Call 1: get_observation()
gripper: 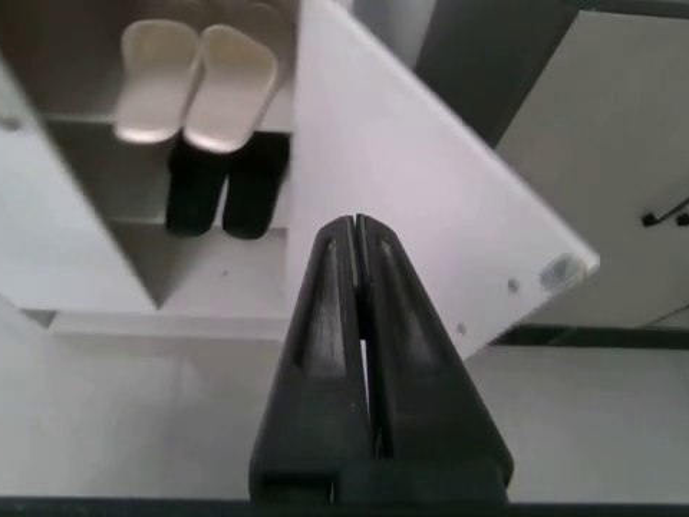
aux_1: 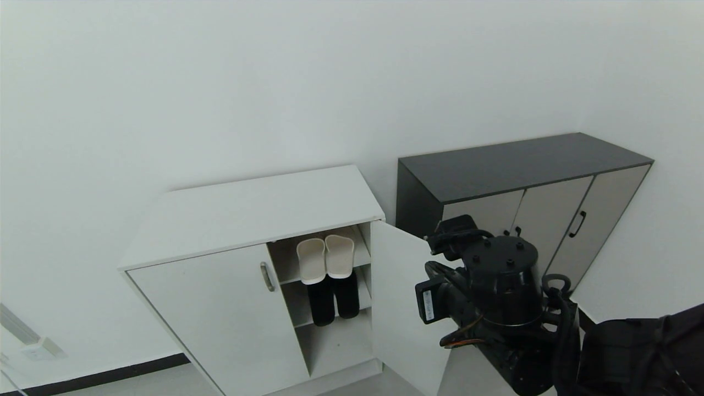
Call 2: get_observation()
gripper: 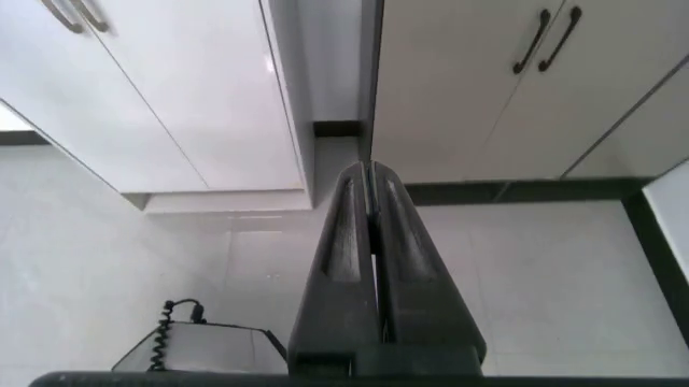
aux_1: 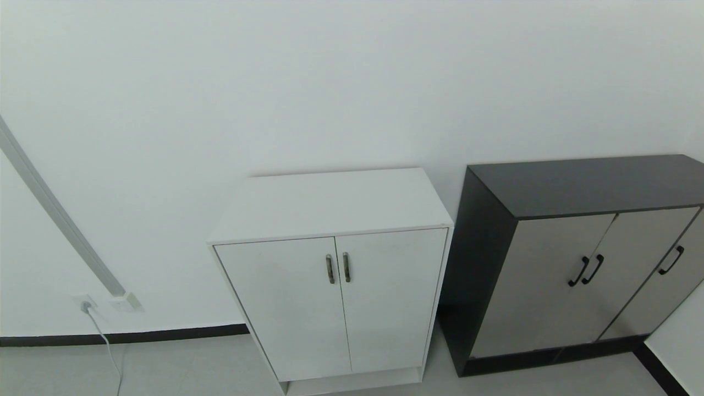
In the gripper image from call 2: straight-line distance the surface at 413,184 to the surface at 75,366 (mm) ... 1071
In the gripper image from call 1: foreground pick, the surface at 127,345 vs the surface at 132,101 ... surface at 132,101
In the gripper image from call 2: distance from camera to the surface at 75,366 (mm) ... 959
